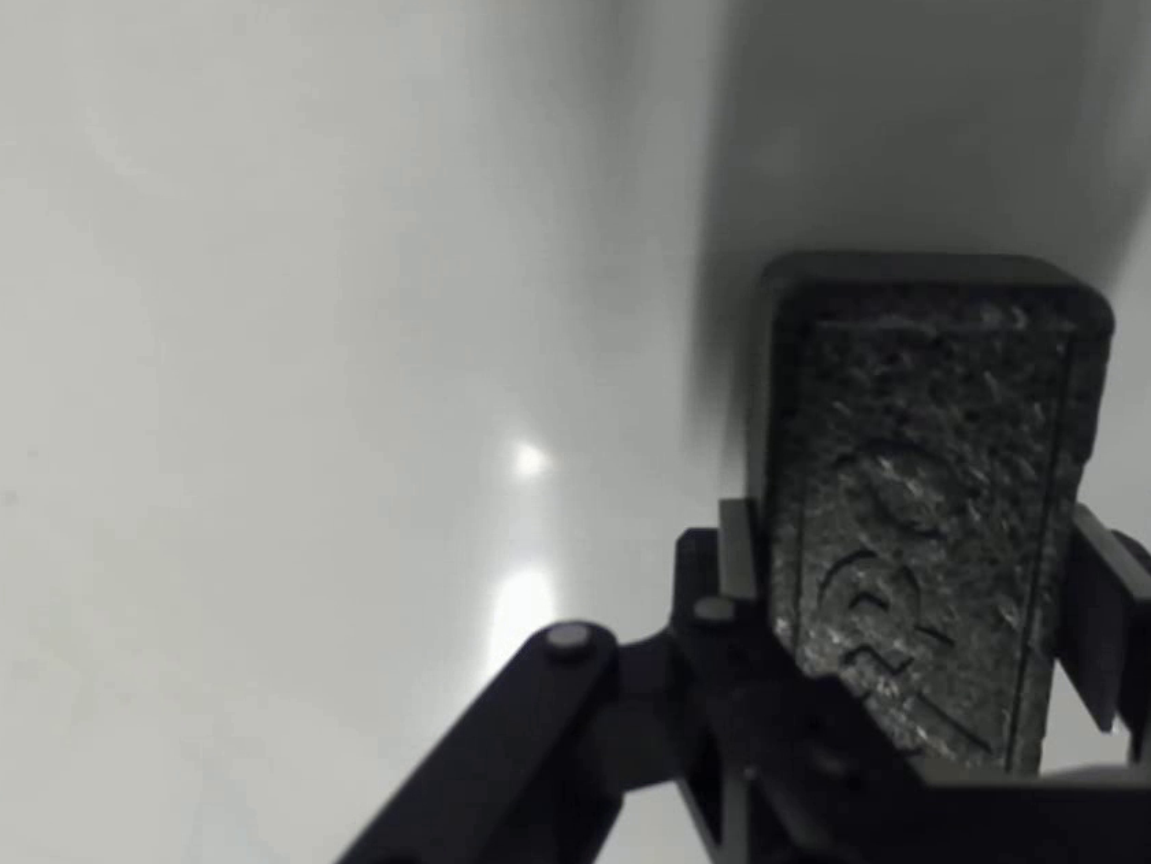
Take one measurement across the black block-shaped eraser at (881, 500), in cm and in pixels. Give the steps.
Actual size ≈ 4.8 cm
Opposite edges: (762, 480), (1067, 532)
Apparent size = √((1067 − 762)² + (532 − 480)²) = 309 px
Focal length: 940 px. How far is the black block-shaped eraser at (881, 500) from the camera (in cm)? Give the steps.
Distance from the camera = focal length × actual size / apparent size = 940 × 4.8 / 309 = 14.6 cm
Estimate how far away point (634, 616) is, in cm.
19.0
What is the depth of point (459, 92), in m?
0.15
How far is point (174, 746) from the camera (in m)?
0.19
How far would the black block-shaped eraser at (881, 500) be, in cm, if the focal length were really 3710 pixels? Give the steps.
Distance from the camera = focal length × actual size / apparent size = 3710 × 4.8 / 309 = 57.6 cm
